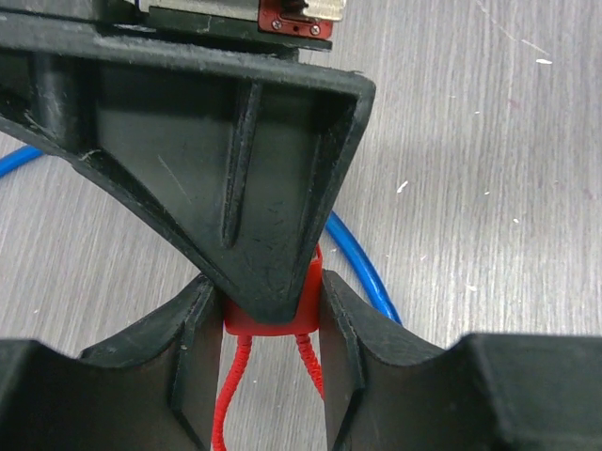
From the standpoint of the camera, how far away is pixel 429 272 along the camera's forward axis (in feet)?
0.842

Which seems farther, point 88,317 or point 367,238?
point 88,317

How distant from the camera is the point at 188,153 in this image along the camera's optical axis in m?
0.093

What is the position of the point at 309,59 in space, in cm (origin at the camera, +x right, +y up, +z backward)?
(0.6, 12.7, -31.0)

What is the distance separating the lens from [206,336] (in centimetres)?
10.4

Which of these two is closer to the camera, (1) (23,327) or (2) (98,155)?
(2) (98,155)

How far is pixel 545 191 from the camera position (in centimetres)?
25.6

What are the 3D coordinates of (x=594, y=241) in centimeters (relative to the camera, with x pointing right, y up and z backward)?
(17.0, -1.0, -24.4)

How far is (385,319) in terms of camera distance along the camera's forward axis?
0.096 m

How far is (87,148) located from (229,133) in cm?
3.1

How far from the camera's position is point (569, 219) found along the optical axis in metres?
0.249

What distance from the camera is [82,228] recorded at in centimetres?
31.4

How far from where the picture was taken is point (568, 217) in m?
0.250

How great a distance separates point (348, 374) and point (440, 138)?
0.757 feet

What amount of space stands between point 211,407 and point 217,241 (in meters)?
0.048

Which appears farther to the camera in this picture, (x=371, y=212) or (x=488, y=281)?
(x=371, y=212)

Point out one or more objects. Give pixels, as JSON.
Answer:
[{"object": "red lock", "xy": [303, 299]}]
